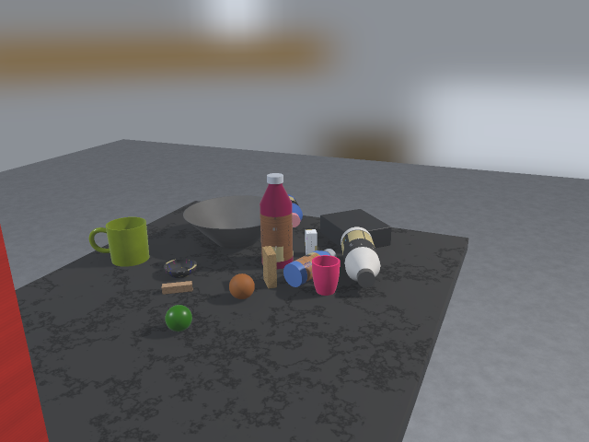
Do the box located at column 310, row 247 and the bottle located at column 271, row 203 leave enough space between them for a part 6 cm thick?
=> No.
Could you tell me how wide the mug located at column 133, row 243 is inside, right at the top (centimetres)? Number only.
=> 7
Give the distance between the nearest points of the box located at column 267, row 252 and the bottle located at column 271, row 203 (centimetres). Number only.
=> 4
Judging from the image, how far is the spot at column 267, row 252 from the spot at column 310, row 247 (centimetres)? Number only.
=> 15
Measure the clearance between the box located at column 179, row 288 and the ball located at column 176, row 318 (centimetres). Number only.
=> 10
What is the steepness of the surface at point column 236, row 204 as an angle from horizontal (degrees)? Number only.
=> 46
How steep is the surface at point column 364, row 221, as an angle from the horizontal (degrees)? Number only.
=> 0
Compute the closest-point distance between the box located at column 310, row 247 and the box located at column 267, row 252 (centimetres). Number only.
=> 11
